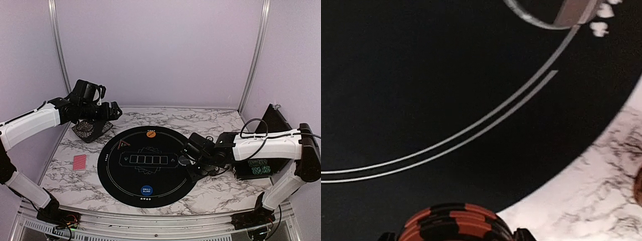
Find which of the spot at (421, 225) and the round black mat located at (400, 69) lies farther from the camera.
the round black mat located at (400, 69)
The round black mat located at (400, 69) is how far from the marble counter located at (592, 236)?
15.5cm
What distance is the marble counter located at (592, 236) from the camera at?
16.8cm
